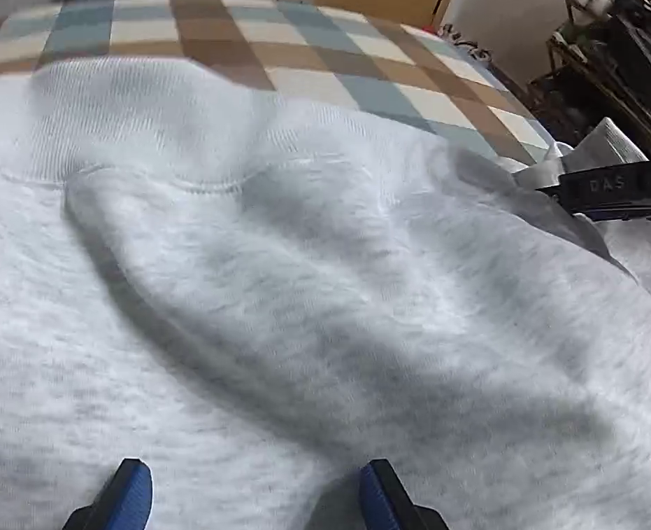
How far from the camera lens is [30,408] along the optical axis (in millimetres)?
93

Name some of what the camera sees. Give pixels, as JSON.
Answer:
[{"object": "light grey sweatshirt", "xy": [226, 302]}]

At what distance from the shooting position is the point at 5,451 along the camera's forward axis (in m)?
0.083

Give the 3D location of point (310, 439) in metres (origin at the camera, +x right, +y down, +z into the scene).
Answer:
(-0.003, 0.049, 0.115)

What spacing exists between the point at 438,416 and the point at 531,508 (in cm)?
4.3

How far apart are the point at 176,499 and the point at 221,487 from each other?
0.013 m

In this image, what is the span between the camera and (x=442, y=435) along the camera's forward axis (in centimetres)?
11.8

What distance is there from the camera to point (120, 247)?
14.2 centimetres

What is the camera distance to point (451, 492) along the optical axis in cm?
10.9

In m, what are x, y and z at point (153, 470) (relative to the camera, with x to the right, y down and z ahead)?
(-0.045, 0.054, 0.099)

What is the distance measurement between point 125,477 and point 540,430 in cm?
12.2

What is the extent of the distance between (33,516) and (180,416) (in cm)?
5.1

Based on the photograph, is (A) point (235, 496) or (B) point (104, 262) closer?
(A) point (235, 496)

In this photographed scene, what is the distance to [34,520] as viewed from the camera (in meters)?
0.076

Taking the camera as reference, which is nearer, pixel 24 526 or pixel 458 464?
pixel 24 526

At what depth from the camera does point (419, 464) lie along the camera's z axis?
11.4 cm

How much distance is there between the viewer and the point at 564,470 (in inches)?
4.41
